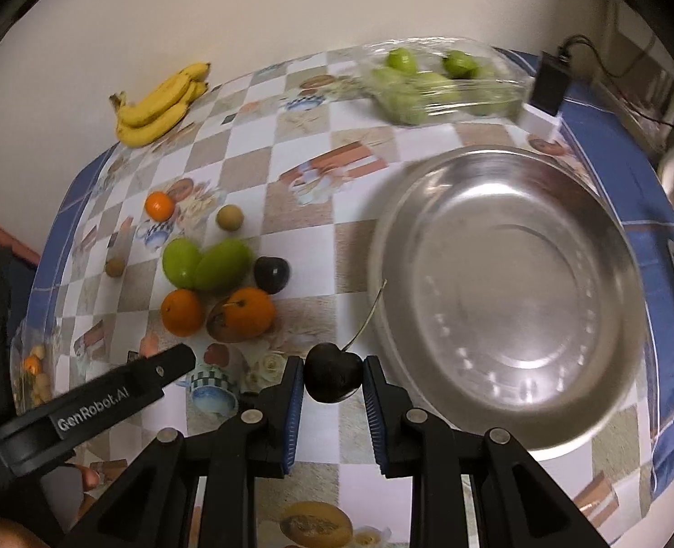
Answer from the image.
Question: From the camera's point of view, is the point at column 420, row 151 or the dark cherry near column 334, row 378 farther away?
Answer: the point at column 420, row 151

Question: How long would a straight line from the dark cherry near column 334, row 378 to the point at column 306, row 475 be?
Answer: about 10.7 cm

Question: How far back from the lens is the point at column 306, row 475?
Answer: about 15.5 cm

Question: Farther one, the point at column 158, row 186 or the point at column 175, row 298?
Answer: the point at column 158, row 186

